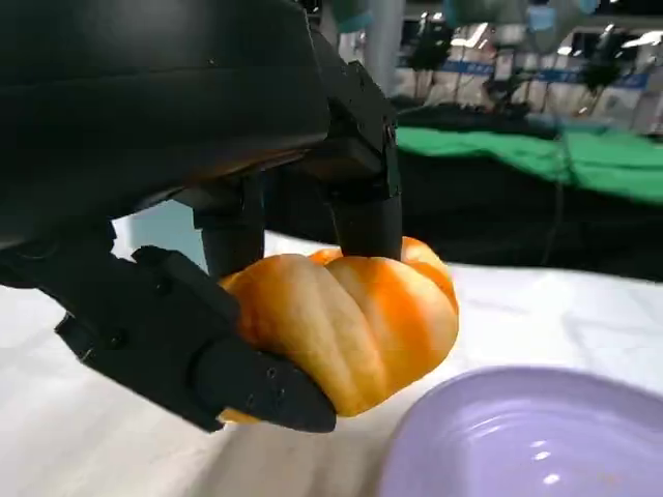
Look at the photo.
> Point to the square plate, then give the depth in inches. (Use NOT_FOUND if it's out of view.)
NOT_FOUND
> Which has more distance from the camera: the spot at pixel (172, 115) or the spot at pixel (513, 207)?
the spot at pixel (513, 207)
> In this picture, how far from the camera is the plate at (539, 446)? In inches, please. (Use NOT_FOUND if it's out of view.)
about 7.8 inches
